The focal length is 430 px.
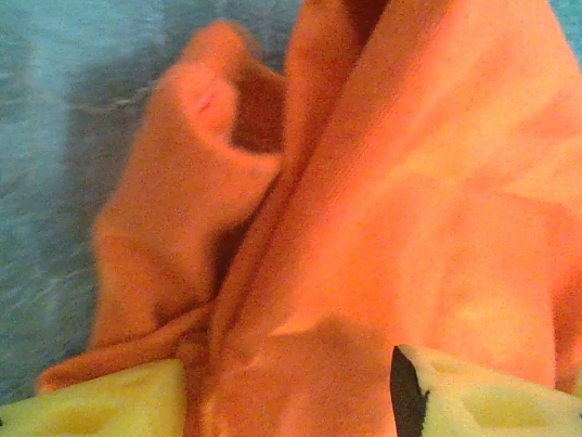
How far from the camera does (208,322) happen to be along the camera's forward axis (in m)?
0.090

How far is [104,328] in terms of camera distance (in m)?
0.085

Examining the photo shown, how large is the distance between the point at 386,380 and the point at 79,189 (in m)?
0.086

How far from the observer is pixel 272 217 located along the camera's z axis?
0.088m

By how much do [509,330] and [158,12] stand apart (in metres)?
0.135

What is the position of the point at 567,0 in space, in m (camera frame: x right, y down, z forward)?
(0.118, -0.093, 0.181)

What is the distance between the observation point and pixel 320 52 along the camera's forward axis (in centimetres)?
8.6

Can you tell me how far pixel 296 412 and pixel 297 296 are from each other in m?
0.033

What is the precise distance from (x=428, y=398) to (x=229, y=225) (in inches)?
1.85

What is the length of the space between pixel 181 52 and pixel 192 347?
61 millimetres

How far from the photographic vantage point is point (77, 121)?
75 millimetres

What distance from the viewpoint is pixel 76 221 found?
8.0 centimetres

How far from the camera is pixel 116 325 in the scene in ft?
0.278

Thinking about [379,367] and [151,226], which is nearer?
[151,226]

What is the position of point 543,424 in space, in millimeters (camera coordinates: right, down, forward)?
(37, 30, 63)

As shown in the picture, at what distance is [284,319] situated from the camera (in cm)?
9.1

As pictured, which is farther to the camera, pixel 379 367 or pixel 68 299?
pixel 379 367

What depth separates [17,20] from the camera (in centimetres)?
6.6

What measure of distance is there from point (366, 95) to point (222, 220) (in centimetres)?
3.7

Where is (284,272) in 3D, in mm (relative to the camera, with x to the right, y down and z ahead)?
(-1, 11, 86)
